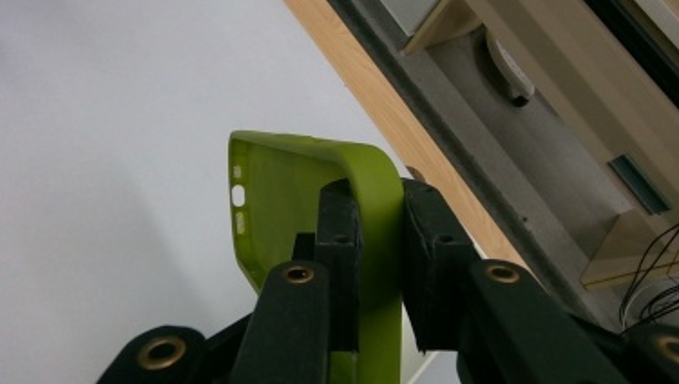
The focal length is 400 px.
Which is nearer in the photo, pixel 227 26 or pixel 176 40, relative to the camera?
pixel 176 40

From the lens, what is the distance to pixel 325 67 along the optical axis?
49.8cm

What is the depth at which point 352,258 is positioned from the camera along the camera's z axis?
0.247 ft

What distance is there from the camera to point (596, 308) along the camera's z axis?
4.885 ft

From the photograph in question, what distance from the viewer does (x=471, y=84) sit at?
1.79 m

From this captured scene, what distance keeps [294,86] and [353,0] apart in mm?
1408

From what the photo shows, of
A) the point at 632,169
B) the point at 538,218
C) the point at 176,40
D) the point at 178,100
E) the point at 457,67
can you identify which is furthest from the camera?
the point at 457,67

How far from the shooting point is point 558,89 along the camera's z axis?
1301 millimetres

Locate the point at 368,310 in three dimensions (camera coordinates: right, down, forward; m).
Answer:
(0.007, 0.027, 0.091)

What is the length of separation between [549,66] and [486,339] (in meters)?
1.48

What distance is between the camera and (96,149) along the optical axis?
13.12 inches

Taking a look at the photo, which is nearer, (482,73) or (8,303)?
(8,303)

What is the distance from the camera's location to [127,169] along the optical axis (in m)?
0.34

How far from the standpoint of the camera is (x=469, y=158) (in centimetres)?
156.4

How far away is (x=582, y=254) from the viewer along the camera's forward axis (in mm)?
1597

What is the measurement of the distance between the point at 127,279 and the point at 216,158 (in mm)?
133

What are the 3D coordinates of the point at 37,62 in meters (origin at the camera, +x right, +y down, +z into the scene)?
(-0.265, -0.114, 0.342)

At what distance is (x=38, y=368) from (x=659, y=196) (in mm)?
1522

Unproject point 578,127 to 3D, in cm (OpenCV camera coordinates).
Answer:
(79.8, -21.5, 129.9)

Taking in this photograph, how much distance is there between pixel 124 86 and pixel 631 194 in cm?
146.3

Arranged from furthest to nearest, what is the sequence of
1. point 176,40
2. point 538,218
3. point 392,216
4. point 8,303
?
1. point 538,218
2. point 176,40
3. point 8,303
4. point 392,216

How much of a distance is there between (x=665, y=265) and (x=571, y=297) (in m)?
0.32

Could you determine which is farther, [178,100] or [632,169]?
[632,169]
